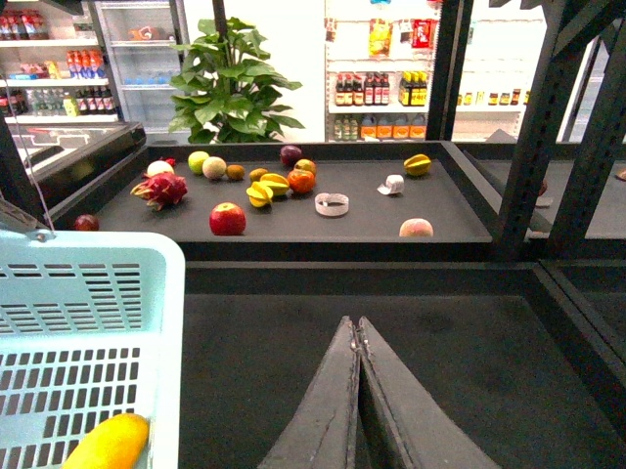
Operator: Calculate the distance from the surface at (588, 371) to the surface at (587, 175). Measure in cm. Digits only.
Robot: 35.2
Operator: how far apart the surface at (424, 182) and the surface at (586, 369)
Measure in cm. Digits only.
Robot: 78.2
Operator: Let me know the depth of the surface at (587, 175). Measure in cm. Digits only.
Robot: 71.1
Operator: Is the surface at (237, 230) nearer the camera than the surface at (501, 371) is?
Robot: Nope.
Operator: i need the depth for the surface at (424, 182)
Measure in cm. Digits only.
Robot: 127.9
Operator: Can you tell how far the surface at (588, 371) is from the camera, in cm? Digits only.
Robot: 60.0
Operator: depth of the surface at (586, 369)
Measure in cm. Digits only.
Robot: 60.5
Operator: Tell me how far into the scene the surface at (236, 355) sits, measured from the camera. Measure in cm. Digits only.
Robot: 67.7
